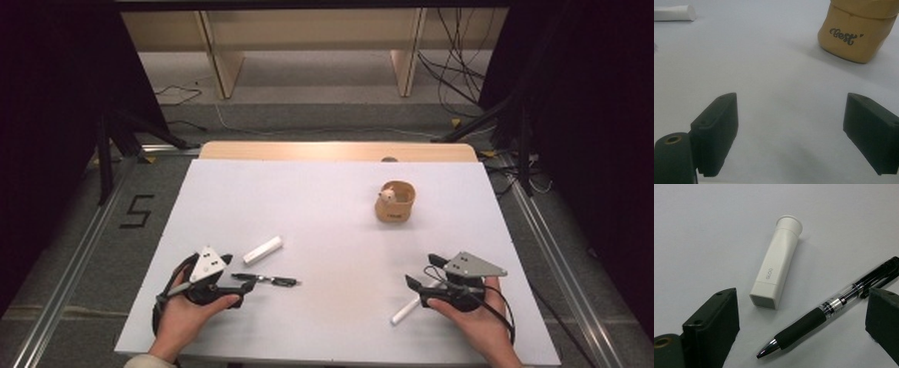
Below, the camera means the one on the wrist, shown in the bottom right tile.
the white tube-shaped marker located at <775, 271> grip opening: 2 centimeters.
direct distance the black click pen located at <832, 307>–the white tube-shaped marker located at <775, 271>: 5 centimeters.
the black click pen located at <832, 307> observed depth: 13 centimeters.
